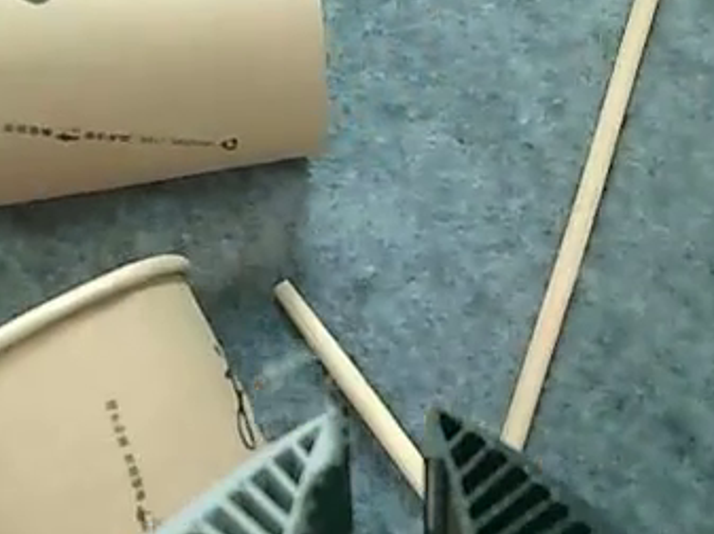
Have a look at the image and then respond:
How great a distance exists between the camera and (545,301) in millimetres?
210

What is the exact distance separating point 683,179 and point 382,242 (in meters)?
0.07

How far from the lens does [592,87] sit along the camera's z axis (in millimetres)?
219

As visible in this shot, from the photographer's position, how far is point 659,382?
0.21 meters

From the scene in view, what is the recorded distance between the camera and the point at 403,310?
211mm

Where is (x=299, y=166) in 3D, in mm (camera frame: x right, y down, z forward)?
(-12, -22, 215)

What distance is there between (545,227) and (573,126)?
25mm

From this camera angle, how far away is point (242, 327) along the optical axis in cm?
21.1

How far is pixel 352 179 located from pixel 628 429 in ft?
0.27

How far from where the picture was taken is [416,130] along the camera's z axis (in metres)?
0.22

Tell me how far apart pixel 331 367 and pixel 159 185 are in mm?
55

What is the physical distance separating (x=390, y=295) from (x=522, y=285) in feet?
0.10

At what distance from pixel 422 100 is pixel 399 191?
0.02 meters

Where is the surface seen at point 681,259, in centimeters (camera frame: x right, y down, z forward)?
(7.2, -0.2, 21.1)

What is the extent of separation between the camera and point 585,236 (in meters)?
0.21

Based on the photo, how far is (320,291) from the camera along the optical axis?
0.21 m

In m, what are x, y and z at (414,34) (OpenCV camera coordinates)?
(0.013, -0.052, 0.220)

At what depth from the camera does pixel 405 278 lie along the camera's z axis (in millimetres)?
212
